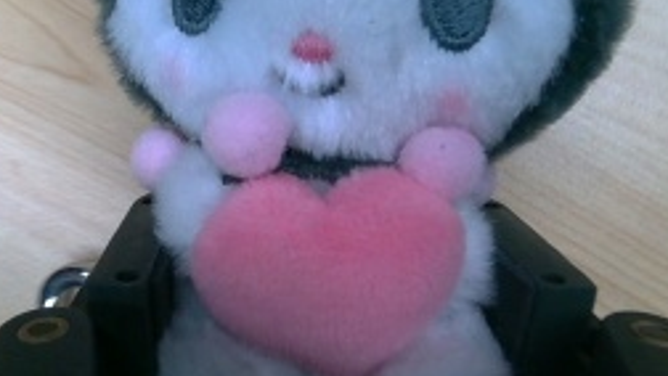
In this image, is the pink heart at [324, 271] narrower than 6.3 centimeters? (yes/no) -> Yes.
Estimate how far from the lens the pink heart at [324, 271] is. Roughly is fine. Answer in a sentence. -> Along the camera's viewing axis, the pink heart at [324, 271] is 7 centimeters out.
